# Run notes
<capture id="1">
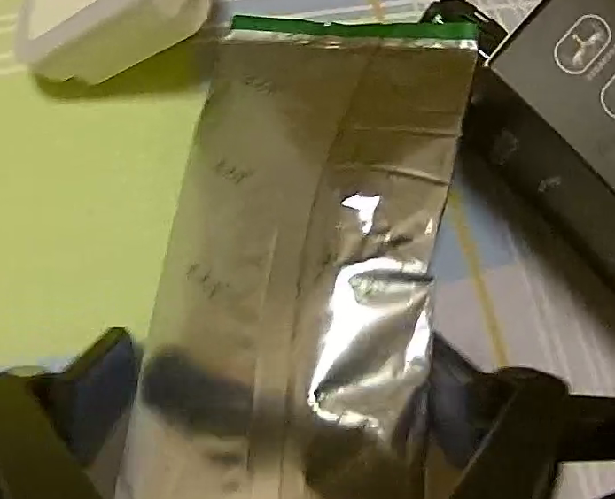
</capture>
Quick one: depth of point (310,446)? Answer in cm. roughly 12.4 cm
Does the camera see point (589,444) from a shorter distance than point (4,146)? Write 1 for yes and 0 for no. 1
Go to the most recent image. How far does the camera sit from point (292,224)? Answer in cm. roughly 13.3 cm
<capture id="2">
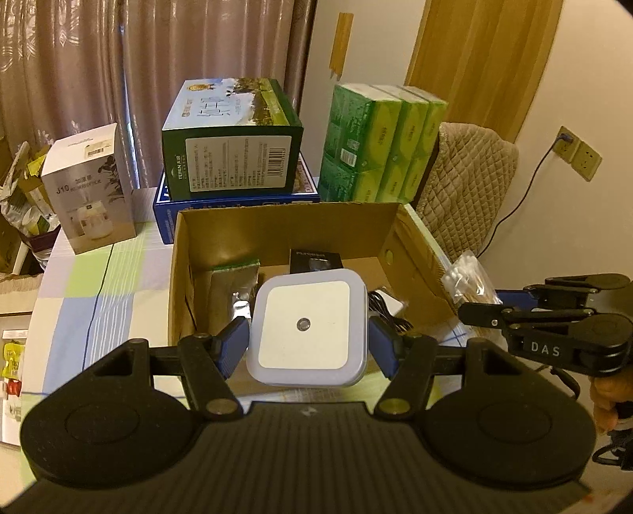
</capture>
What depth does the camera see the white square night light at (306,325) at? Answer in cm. roughly 14.6 cm
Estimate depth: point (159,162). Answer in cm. roughly 134.9 cm
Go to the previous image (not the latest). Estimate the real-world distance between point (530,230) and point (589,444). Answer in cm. roughly 13.3 cm
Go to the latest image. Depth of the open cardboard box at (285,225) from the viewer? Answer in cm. roughly 42.2 cm
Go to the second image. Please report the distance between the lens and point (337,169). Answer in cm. roughly 50.9 cm
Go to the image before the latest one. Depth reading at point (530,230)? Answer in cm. roughly 21.2 cm
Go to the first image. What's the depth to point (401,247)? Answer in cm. roughly 12.8 cm
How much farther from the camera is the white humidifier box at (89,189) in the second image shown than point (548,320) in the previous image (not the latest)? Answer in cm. 15.9 cm
